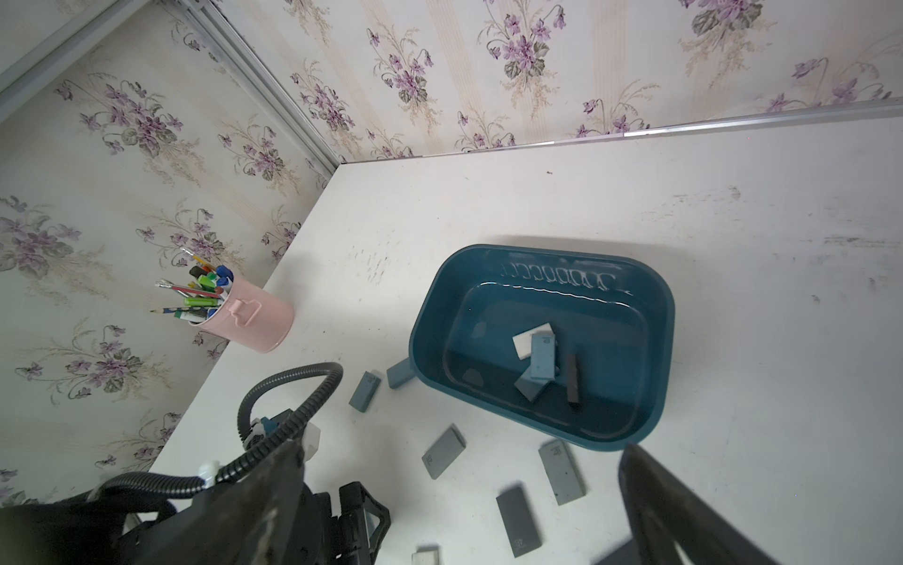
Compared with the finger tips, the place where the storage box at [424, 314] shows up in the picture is higher.
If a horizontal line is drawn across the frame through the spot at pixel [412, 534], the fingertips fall above it.
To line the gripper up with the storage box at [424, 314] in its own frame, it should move 38 millimeters to the left and 111 millimeters down.
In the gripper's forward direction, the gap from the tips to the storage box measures 254 millimeters.
